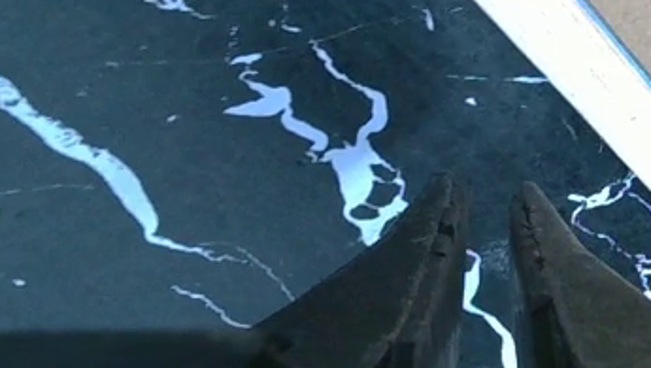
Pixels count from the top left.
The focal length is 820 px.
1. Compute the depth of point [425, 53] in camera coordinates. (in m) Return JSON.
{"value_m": 0.169}
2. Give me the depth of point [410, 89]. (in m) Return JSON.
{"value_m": 0.174}
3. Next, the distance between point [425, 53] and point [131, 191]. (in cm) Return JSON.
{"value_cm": 7.1}
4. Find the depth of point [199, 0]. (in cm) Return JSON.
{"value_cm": 16.3}
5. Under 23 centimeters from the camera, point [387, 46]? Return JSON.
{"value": true}
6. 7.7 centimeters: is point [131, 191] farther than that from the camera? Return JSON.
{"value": true}
